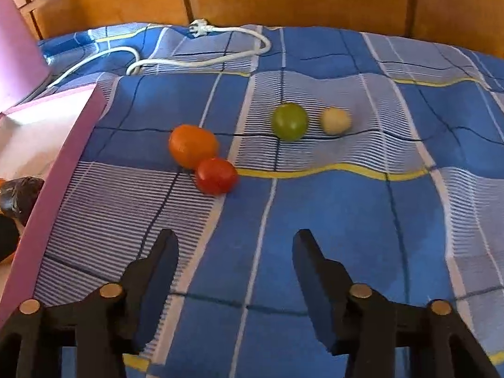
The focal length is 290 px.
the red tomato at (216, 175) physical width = 3.1 cm
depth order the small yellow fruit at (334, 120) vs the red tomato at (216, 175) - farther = the small yellow fruit
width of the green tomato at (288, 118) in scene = 3.1 cm
